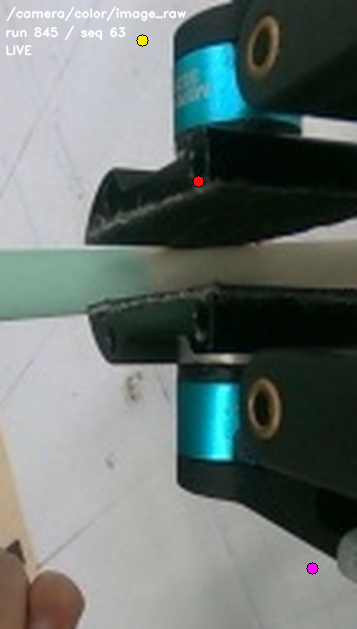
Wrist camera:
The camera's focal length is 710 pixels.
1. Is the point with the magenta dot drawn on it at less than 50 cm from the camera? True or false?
True
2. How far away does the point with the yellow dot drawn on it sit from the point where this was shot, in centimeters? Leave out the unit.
38.6
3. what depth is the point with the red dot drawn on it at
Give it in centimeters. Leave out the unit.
7.8
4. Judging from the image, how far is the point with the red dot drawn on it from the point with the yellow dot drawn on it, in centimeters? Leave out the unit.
33.6
